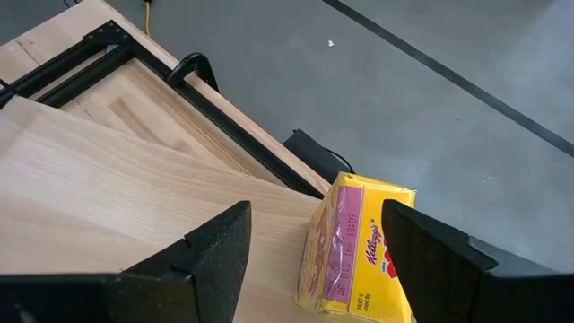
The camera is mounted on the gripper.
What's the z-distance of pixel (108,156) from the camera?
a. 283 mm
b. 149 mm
a. 283 mm
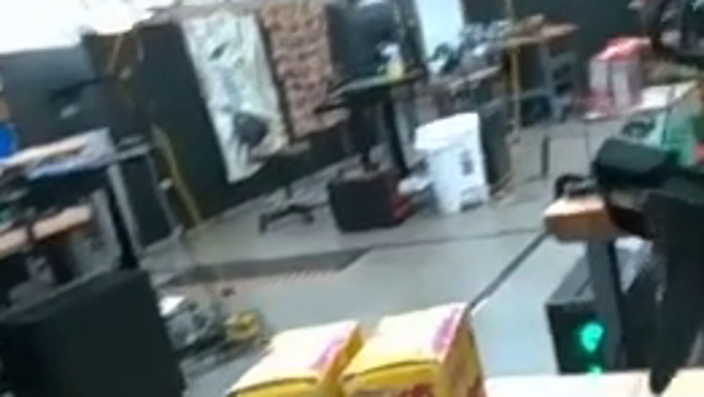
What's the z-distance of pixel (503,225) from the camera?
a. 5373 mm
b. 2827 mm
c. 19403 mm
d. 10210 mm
a. 5373 mm
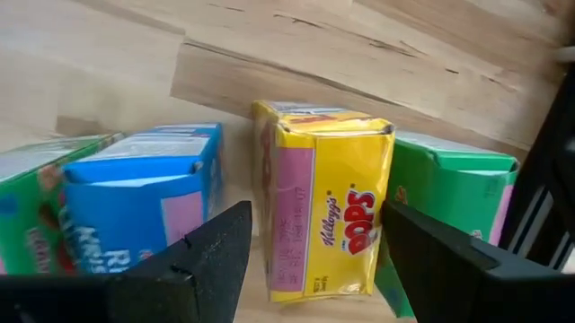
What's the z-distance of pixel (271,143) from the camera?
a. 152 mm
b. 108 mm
b. 108 mm
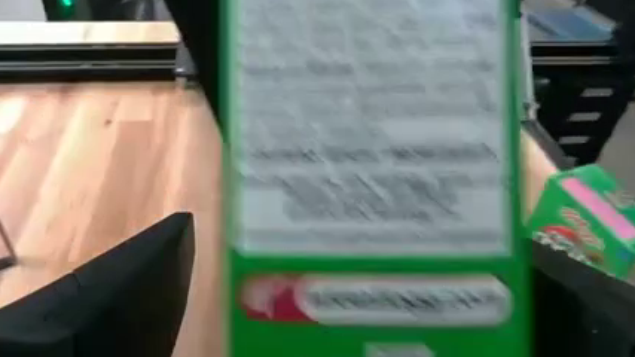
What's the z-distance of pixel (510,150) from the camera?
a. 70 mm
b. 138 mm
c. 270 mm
a. 70 mm
